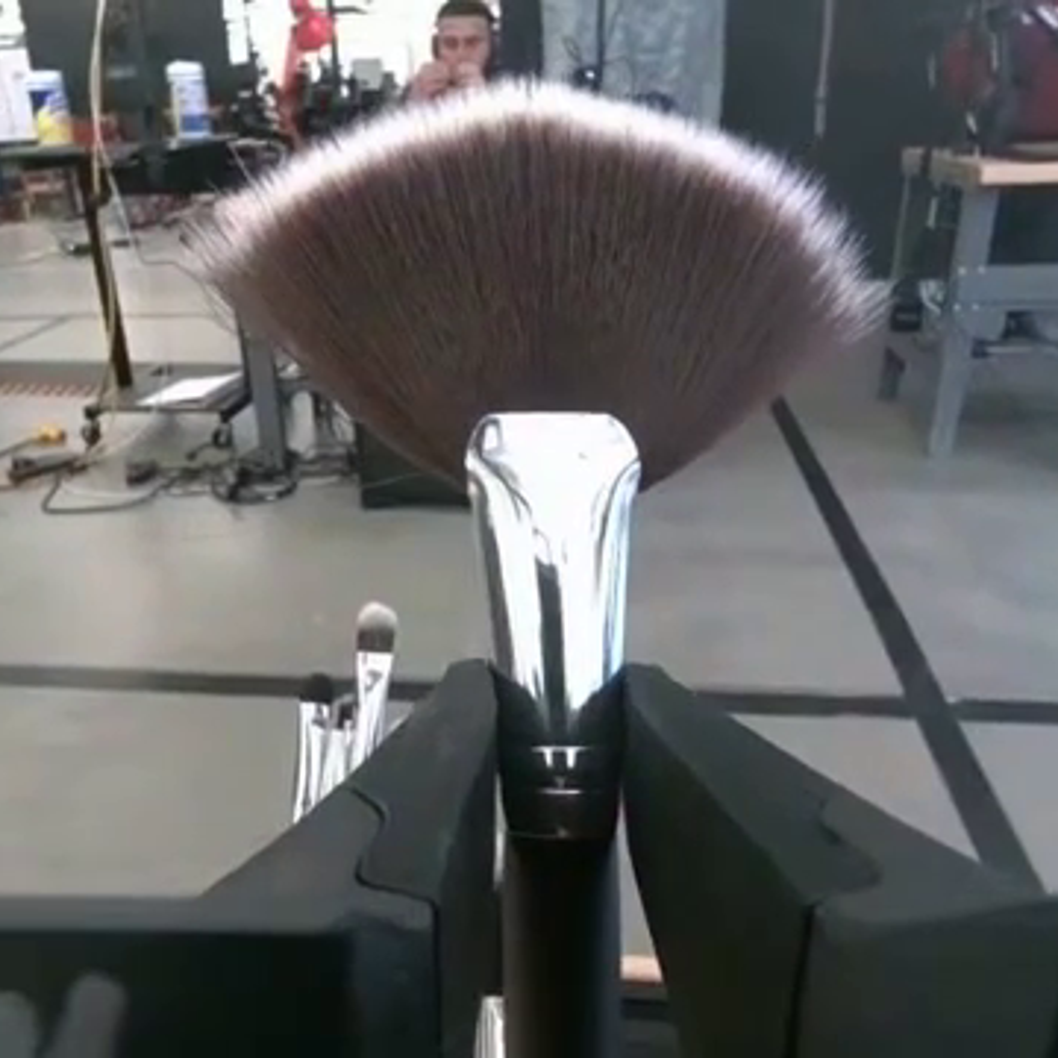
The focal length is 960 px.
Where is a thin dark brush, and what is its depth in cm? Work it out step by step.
Pixel: (536, 251)
Edge pixels: (426, 106), (680, 466)
Size in the image = √((680 - 426)² + (466 - 106)²) = 441 px
Physical size ≈ 5.0 cm
Depth = focal length · physical size / size in the image = 960 · 5.0 / 441 = 10.9 cm
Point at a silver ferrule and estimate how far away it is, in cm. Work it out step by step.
Pixel: (551, 459)
Edge pixels: (553, 415), (553, 836)
Size in the image = 836 - 415 = 421 px
Physical size ≈ 4.4 cm
Depth = focal length · physical size / size in the image = 960 · 4.4 / 421 = 10.0 cm
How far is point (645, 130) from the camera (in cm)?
10.5
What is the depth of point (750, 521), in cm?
253.7
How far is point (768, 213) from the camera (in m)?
0.108
